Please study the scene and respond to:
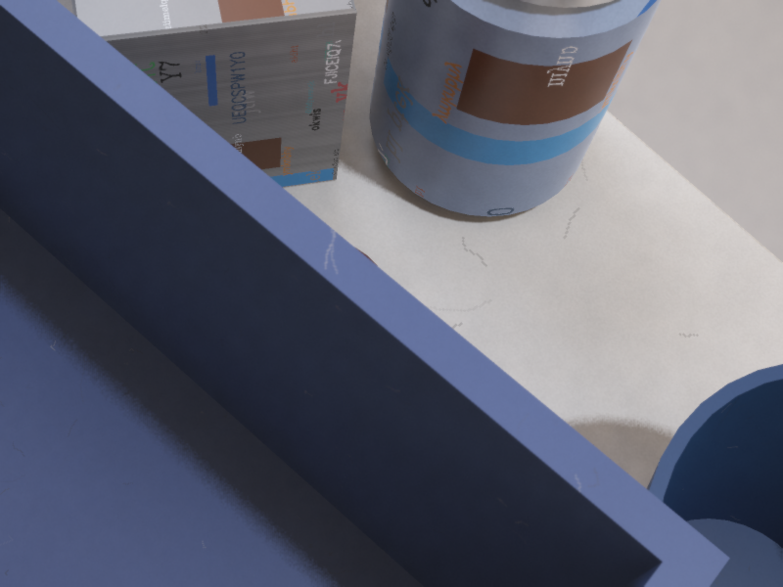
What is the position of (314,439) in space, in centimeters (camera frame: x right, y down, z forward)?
(-1.7, 3.2, 25.3)

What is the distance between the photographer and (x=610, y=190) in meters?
0.335

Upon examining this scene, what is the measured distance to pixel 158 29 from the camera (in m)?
0.250

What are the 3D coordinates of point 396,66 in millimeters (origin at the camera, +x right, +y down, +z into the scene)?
(1, -57, 286)

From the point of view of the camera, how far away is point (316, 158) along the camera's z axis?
1.027ft

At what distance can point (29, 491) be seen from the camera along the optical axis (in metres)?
0.278

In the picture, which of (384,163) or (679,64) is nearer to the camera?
(384,163)

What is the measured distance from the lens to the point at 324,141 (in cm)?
30.6

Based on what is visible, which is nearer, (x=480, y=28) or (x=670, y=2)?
(x=480, y=28)

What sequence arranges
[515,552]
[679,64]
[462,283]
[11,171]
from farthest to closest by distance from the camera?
[679,64]
[462,283]
[11,171]
[515,552]

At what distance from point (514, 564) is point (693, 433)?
1.72 inches

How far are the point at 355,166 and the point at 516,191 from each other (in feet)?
0.162

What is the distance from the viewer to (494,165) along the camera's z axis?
0.968 feet

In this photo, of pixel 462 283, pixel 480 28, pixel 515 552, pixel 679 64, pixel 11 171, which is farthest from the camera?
pixel 679 64

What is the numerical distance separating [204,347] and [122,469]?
0.043 metres

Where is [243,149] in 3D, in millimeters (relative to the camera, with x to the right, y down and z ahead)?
(-39, -38, 300)

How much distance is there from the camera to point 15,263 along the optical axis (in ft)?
0.992

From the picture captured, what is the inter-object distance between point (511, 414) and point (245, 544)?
0.124 metres

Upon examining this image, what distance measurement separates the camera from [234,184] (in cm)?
18.6

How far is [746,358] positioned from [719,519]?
0.160 feet

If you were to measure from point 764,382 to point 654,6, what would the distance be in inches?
3.44

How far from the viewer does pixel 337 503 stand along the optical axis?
280mm
